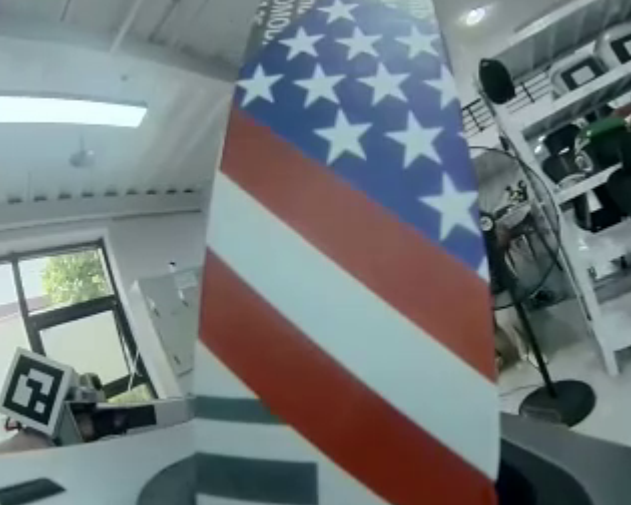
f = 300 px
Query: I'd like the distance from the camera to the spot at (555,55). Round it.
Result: Close to 1.4 m.
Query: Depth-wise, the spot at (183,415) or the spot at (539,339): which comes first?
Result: Should be the spot at (183,415).
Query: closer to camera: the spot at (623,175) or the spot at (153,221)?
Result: the spot at (623,175)
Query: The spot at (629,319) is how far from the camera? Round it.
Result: 1.1 m or so.
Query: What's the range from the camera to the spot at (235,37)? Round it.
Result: It's 1.9 m away.
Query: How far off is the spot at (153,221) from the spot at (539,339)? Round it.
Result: My estimate is 4.0 m.
